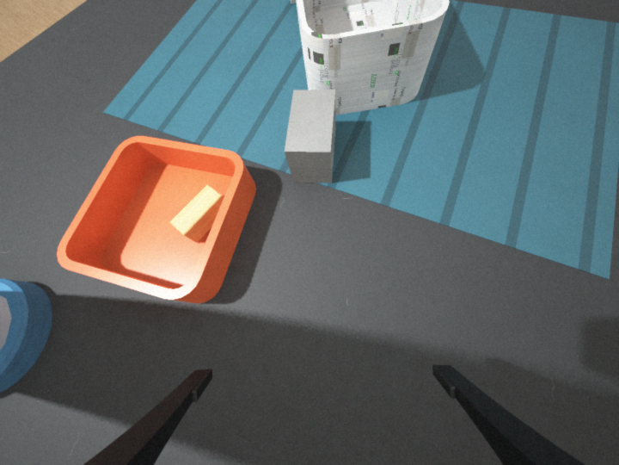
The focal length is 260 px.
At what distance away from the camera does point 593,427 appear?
15.5 cm

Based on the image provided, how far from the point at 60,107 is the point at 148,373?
1.074 feet

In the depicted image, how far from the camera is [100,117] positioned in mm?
290

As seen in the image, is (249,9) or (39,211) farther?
(249,9)

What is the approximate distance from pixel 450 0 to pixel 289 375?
1.403 ft

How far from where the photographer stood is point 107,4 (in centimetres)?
36.8

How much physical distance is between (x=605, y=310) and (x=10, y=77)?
66.4 centimetres

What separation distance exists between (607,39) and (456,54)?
0.14 metres

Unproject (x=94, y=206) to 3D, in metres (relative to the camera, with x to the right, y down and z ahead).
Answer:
(-0.178, -0.022, 0.210)

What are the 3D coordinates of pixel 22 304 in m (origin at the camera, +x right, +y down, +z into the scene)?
(-0.224, 0.056, 0.199)

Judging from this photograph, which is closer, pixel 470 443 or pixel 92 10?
pixel 470 443

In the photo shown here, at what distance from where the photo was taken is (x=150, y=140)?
0.735 ft

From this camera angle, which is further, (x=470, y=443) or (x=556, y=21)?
(x=556, y=21)

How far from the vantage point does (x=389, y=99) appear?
245 millimetres

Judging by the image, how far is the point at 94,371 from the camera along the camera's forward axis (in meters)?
0.20

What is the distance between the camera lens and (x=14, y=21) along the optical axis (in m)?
1.68

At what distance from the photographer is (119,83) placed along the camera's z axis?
30.6 centimetres
